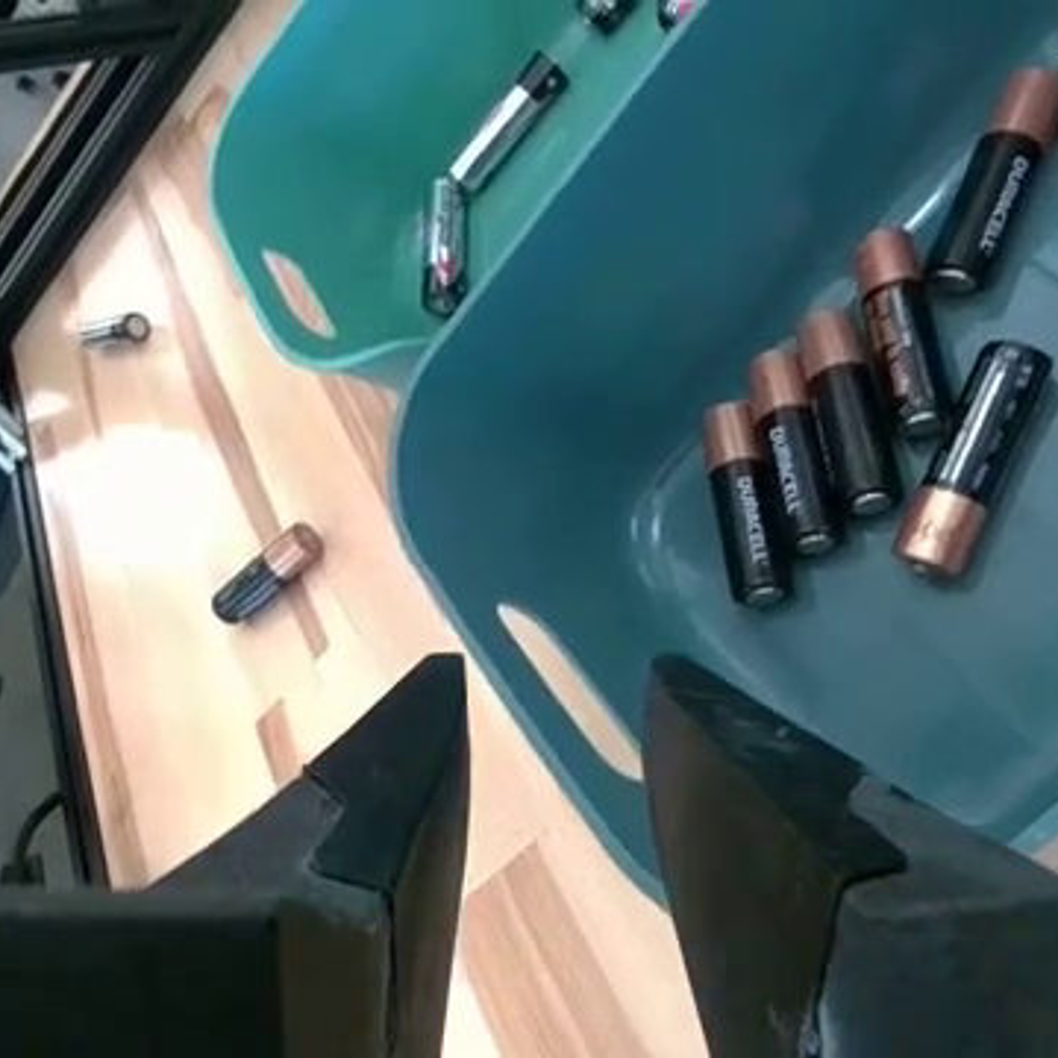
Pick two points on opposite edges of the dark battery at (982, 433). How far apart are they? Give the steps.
Physical size ≈ 5.0 cm
Edge pixels: (922, 573), (1022, 344)
Size in pixels = √((1022 − 922)² + (573 − 344)²) = 250 px
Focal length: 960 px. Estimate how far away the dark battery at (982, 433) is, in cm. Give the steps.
Distance from the camera = focal length × physical size ÷ size in pixels = 960 × 5.0 ÷ 250 = 19.2 cm
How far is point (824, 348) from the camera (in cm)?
21.9
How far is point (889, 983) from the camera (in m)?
0.053
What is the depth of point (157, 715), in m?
0.383
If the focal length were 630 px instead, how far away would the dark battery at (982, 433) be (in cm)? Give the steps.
Distance from the camera = focal length × physical size ÷ size in pixels = 630 × 5.0 ÷ 250 = 12.6 cm
